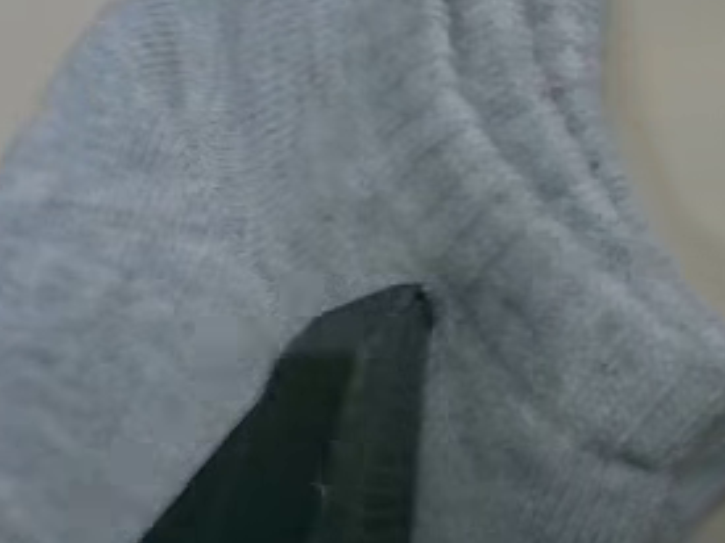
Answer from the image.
i need the depth for the socks near column 164, row 299
Roughly is fine.
~111 millimetres
Could you check if pixel column 280, row 309 is closer to the camera than 300 millimetres?
yes
At what distance from the camera does pixel column 167, row 257 appear? Roughly is fine.
~113 millimetres
Between pixel column 167, row 257 and the socks near column 164, row 299, how far is it? Roughly is fine.
~5 millimetres
the depth at pixel column 88, row 222? Roughly is fine.
~117 millimetres
I'd like the distance from the camera to pixel column 344, row 507. Roughly is fine.
~71 millimetres
Please determine how far apart pixel column 286, row 109 and pixel column 88, row 222 are. Roughly is fine.
~25 millimetres
At what distance from the camera does pixel column 286, row 109 appear? Roughly is fine.
~112 millimetres
